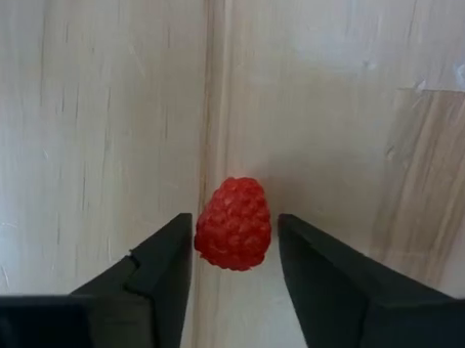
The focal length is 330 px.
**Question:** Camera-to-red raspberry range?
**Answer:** 3.8 in, roughly.

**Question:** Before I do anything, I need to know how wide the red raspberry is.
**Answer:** About 0.9 in, judging by the image.

